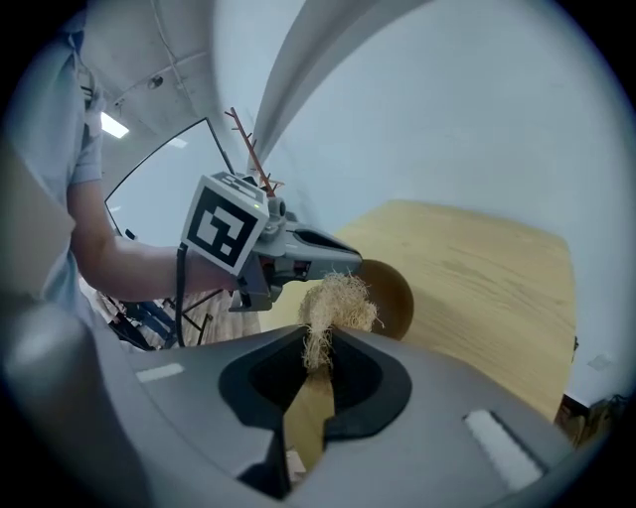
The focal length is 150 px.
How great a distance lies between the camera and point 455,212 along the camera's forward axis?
323mm

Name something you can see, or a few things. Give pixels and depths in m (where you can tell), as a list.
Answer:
- bowl (395, 293)
- scrubber (336, 304): 0.120 m

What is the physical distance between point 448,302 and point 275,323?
281mm

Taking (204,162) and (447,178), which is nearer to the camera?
(447,178)

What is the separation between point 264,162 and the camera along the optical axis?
1.664 meters

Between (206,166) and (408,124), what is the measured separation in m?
2.616

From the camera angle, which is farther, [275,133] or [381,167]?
[275,133]

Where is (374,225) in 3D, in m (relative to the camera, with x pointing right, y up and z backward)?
(0.161, 0.076, -0.432)

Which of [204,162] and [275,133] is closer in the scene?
[275,133]

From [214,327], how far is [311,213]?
5.269ft

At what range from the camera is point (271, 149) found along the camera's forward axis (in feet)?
4.154

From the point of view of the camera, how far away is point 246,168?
2.152 meters

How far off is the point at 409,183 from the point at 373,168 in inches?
6.54

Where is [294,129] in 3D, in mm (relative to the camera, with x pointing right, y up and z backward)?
(-163, 772, -790)

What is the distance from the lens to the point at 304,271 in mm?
150

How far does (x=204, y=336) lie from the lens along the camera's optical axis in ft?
4.112

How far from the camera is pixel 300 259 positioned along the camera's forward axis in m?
0.138

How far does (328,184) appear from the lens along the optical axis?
0.865 metres
